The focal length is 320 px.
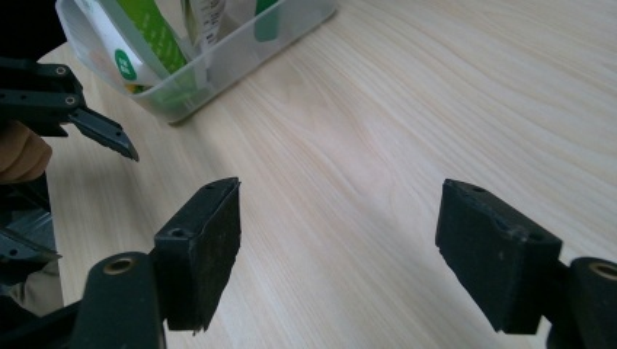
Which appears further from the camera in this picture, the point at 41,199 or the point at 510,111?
the point at 41,199

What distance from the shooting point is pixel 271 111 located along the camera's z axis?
0.284 meters

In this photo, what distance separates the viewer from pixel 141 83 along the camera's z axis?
265 mm

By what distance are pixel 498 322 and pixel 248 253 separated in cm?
17.6

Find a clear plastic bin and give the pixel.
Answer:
(240, 50)

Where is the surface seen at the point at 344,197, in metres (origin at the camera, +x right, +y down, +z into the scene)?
(0.026, 0.016, 0.225)

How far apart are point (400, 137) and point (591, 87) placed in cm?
13.1

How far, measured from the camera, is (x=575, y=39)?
9.36 inches

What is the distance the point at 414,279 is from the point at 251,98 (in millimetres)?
210

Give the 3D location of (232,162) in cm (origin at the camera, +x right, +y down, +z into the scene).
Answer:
(-6.4, -1.0, 26.8)

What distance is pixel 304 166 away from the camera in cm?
24.6

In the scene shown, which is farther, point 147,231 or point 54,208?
point 54,208

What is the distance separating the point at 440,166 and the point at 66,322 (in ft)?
0.693

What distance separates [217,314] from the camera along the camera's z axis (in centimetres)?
20.8

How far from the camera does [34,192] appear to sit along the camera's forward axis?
3.681 ft

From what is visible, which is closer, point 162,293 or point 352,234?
point 162,293

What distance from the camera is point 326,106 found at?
269 millimetres

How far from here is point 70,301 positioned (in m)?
0.241
